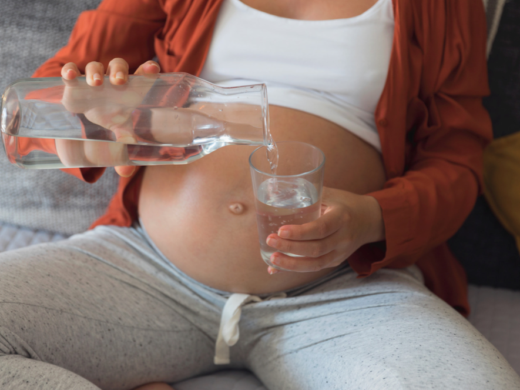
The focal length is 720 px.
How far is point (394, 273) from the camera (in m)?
0.879
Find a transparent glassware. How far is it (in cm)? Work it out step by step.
Location: (127, 119)
Endpoints: (0, 127), (267, 115)
Apparent size = sqrt((267 - 0)^2 + (127 - 115)^2) = 267 px
Physical size: about 26.5 cm
Distance from the camera = focal length * physical size / apparent size = 720 * 26.5 / 267 = 71.5 cm
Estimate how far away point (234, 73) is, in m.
0.899
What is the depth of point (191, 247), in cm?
85.9
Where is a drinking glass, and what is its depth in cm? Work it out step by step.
Location: (286, 189)
Endpoints: (266, 262), (299, 142)
Apparent size = sqrt((299 - 266)^2 + (262 - 142)^2) = 124 px
Physical size: about 11.8 cm
Distance from the camera = focal length * physical size / apparent size = 720 * 11.8 / 124 = 68.5 cm
